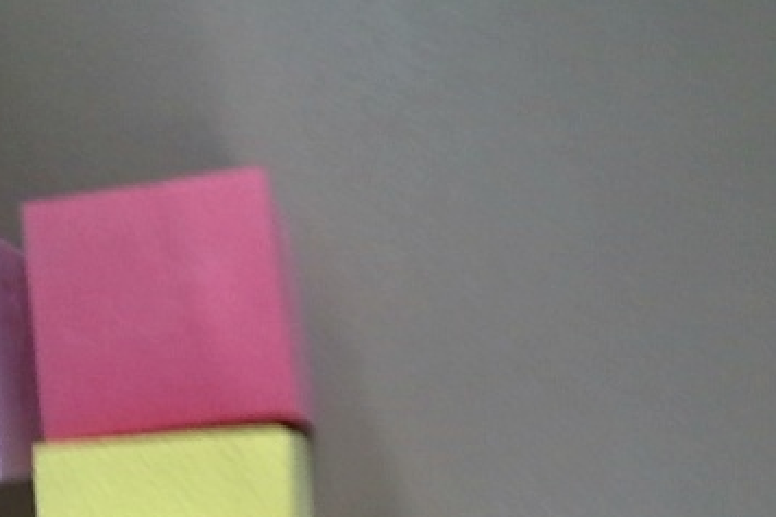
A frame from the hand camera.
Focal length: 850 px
- Would the pink block at (166, 326) make it through a 0.08 m-wide passage? Return a boolean.
- true
- From where this photo was taken, how far away is the pink block at (166, 326)?
- 0.192 m
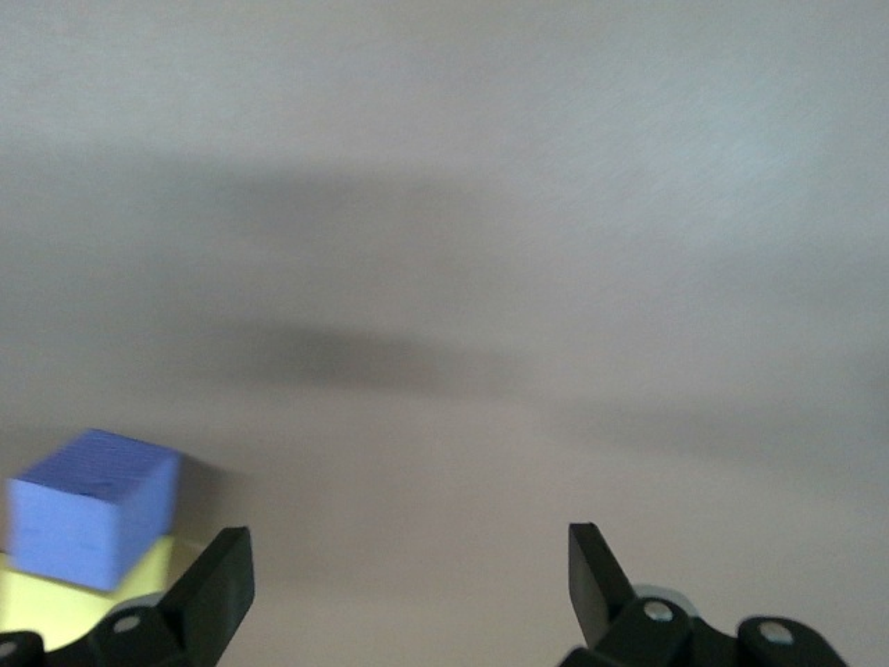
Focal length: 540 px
- Would the sky-blue cube at (90, 507) make it through a 0.04 m-wide passage? Return a boolean.
- false
- From where this photo was taken, how far away is the sky-blue cube at (90, 507)?
- 0.298 m
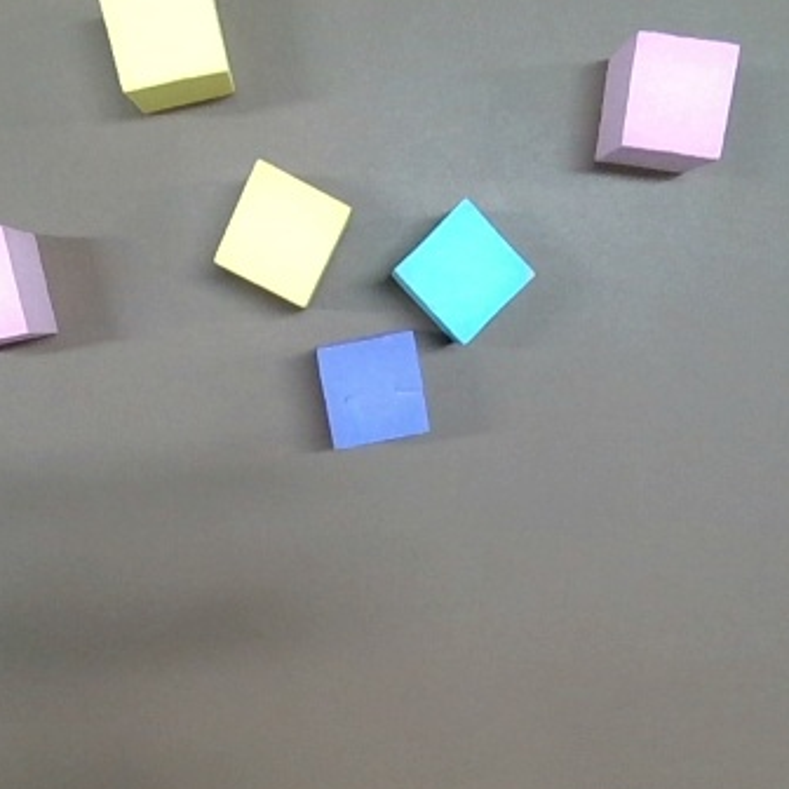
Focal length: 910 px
- Would the pink cube at (665, 106) make it through a 0.1 m-wide passage? Return a boolean.
- true
- From where this photo was taken, how far away is the yellow block at (160, 8)?
- 0.494 m
